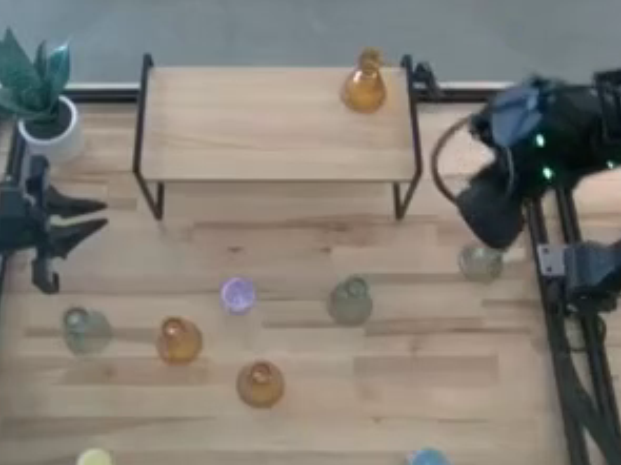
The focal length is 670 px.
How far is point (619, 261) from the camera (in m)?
0.864
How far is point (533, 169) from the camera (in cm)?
66.4
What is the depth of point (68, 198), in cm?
89.9
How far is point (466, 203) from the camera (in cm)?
66.2
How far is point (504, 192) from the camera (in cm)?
66.8
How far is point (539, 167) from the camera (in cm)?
65.8
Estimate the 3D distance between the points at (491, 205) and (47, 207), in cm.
56.4
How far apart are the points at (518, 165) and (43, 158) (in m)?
0.599
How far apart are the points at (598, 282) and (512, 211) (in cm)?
31.4
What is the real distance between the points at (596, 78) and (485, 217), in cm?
16.0
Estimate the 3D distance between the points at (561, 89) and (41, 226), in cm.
64.1
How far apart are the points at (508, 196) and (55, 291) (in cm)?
56.1
